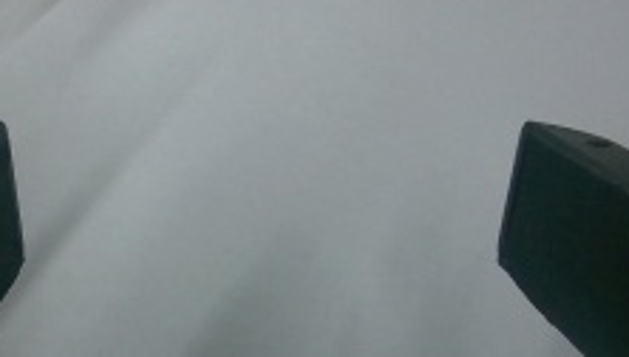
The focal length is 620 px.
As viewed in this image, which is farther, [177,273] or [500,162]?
[500,162]

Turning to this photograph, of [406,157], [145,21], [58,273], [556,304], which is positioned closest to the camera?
[556,304]

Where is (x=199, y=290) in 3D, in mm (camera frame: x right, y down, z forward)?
(-26, 25, 137)

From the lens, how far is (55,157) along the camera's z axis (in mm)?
156

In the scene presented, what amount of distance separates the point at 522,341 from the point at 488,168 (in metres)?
0.044

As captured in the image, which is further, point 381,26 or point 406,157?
point 381,26

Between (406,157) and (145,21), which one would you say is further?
(145,21)

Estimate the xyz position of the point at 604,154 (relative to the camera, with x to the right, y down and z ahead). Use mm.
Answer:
(40, -3, 92)

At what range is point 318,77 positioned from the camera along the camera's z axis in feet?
0.578

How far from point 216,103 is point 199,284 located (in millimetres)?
55

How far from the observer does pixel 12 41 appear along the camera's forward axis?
7.08 inches

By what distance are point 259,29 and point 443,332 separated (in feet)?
0.337

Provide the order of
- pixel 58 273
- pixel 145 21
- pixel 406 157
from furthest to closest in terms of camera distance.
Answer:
pixel 145 21 → pixel 406 157 → pixel 58 273

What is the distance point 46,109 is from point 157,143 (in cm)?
3.5

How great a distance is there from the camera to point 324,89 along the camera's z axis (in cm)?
17.4

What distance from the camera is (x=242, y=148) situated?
0.526 ft

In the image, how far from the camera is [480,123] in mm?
169

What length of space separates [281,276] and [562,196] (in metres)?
0.067

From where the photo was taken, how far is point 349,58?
0.181m

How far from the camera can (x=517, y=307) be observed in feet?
0.460

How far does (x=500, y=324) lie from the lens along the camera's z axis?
138 millimetres

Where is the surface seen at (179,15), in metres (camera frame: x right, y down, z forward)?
(-0.042, -0.051, 0.189)

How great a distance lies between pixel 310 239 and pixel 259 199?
0.054 ft
